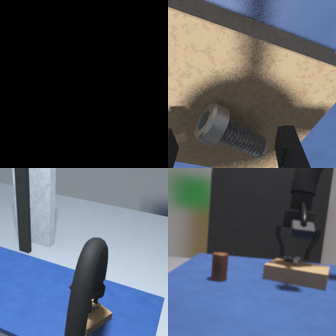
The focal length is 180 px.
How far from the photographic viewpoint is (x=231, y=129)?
110 millimetres

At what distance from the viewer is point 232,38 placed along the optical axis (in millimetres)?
92

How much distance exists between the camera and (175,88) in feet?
0.352

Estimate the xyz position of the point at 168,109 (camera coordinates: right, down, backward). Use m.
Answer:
(-0.057, 0.017, -0.116)

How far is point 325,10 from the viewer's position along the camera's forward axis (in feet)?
0.422

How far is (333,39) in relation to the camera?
0.142 m

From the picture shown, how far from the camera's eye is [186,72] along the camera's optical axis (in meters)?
0.101

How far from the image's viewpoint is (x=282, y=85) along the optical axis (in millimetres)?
113

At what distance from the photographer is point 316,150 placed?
226 millimetres

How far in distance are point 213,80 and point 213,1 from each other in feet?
0.179

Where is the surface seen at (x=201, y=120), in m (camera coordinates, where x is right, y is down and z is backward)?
(-0.033, 0.023, -0.113)

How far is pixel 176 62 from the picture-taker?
0.319ft

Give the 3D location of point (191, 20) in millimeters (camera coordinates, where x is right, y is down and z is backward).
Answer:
(-30, -31, -85)
